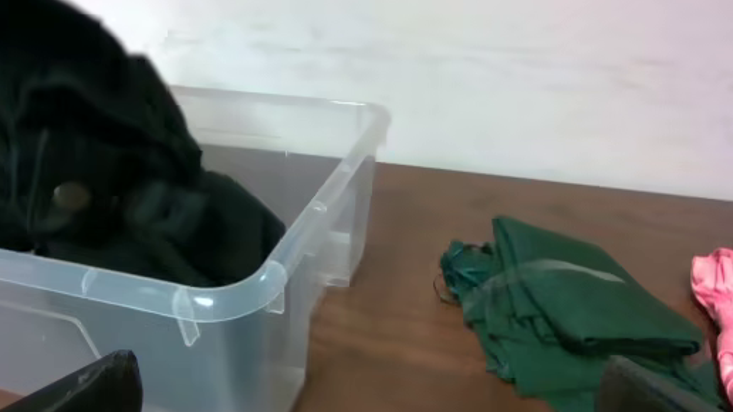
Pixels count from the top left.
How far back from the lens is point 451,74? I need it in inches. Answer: 22.5 inches
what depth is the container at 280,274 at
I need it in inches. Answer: 7.4 inches
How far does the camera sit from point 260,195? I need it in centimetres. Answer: 46.4 centimetres
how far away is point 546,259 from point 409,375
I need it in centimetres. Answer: 13.0 centimetres
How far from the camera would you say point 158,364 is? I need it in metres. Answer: 0.216 metres
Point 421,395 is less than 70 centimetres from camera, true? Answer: yes
